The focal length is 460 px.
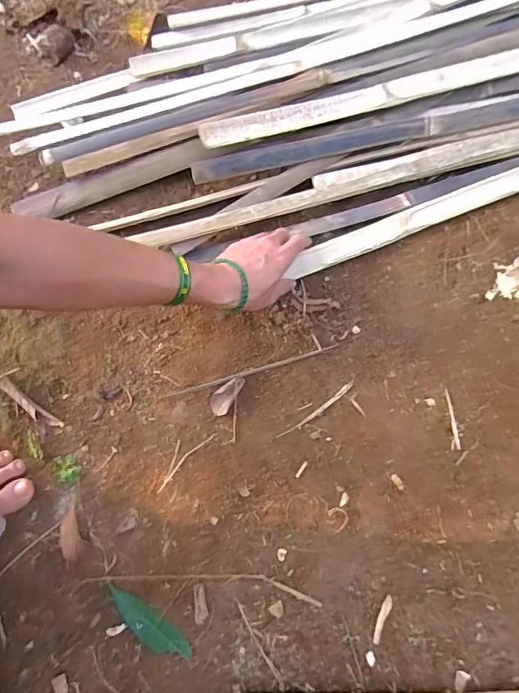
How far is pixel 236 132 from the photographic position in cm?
63.0

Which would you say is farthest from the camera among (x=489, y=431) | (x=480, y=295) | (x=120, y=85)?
(x=120, y=85)

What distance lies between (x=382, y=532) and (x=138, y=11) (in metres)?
0.902

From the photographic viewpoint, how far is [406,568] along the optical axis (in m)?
0.526

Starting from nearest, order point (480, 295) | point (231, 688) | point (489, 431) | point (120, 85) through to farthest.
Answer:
point (231, 688), point (489, 431), point (480, 295), point (120, 85)

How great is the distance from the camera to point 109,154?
2.115 feet

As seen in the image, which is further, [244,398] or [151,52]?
[151,52]

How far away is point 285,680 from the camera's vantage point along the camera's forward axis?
0.490 m

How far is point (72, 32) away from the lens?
760 mm

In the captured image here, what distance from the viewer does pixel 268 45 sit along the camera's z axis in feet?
2.385

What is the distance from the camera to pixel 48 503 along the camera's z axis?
1.778 ft

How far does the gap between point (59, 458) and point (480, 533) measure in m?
0.496

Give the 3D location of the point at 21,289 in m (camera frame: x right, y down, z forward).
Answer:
(-0.189, -0.045, 0.359)

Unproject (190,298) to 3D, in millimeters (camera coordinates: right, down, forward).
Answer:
(-71, -49, 474)

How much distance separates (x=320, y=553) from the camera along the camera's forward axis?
0.529 meters

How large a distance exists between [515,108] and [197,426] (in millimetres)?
626

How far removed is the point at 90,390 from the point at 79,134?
37.3cm

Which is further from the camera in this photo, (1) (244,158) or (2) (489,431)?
(1) (244,158)

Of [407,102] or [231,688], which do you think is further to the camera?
[407,102]

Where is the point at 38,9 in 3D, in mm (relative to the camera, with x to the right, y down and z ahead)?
(-379, -575, 786)

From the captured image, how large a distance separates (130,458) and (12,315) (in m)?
0.251

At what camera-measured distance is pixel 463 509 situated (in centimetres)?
53.4

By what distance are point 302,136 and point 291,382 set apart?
34.0 cm
